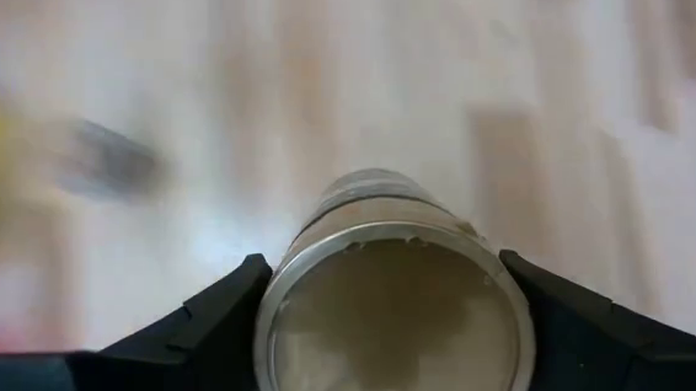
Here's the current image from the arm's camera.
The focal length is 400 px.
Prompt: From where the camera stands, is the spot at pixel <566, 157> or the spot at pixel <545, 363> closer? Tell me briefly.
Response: I'd say the spot at pixel <545, 363>.

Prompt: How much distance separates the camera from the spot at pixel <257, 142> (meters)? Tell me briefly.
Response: Roughly 0.263 m.

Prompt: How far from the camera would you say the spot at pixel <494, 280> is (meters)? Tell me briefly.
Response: Maybe 0.080 m.

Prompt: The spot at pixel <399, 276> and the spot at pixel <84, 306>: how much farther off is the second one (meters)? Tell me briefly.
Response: The spot at pixel <84, 306> sits 0.167 m further back.

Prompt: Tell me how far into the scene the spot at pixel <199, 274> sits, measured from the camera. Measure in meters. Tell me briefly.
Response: The spot at pixel <199, 274> sits about 0.252 m away.

